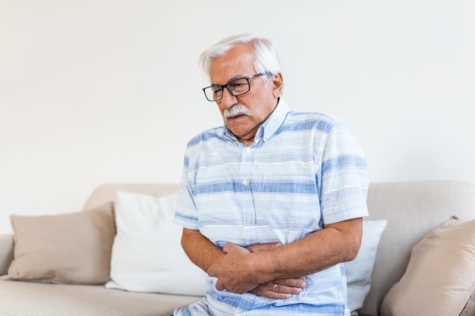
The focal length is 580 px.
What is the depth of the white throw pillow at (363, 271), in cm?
197.9
